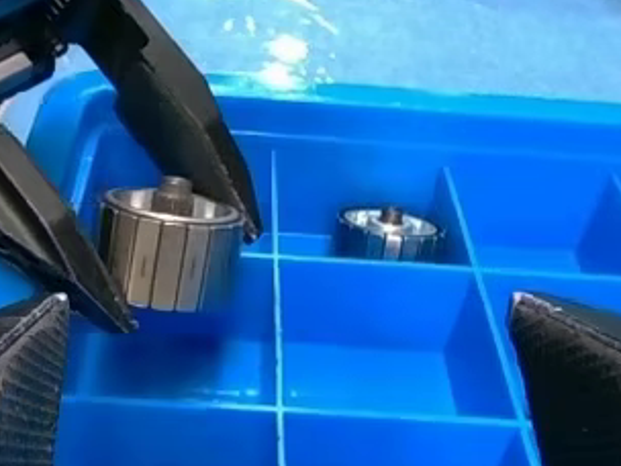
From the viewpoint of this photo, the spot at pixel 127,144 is 24.2 cm away.
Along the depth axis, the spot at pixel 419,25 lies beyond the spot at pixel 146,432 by 24.7 cm.
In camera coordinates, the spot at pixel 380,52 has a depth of 40.4 cm.
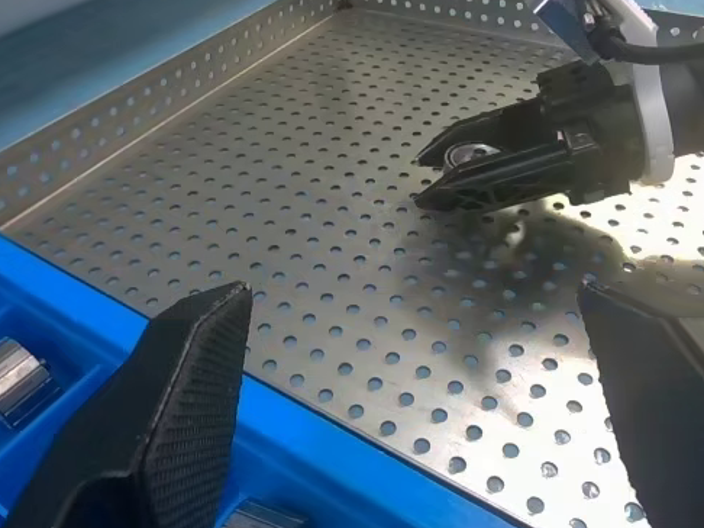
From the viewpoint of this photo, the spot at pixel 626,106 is 24.4 cm away.
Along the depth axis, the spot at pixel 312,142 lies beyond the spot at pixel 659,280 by 10.9 cm.
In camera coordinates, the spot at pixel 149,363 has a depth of 7.5 cm.
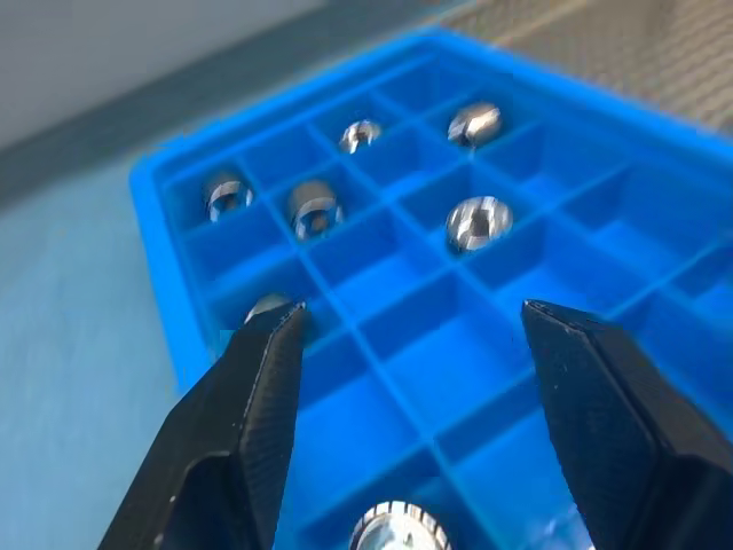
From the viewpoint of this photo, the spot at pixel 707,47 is 32.7 cm away.
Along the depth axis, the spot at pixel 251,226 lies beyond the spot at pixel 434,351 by 6.0 cm.
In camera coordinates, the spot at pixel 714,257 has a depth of 17.0 cm.
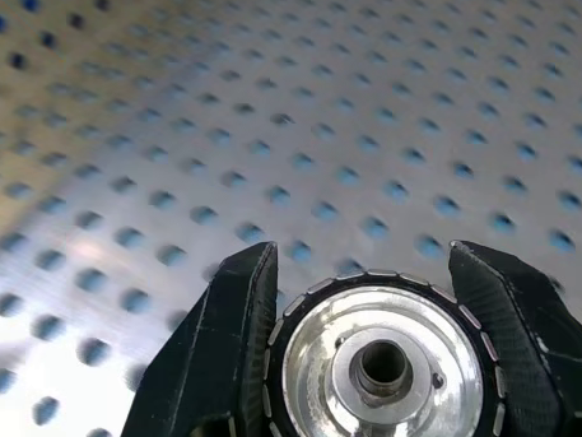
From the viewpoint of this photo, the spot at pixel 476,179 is 14.8 cm away.
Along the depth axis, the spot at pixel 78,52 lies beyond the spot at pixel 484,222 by 6.6 cm.
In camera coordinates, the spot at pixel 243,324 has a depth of 7.2 cm.
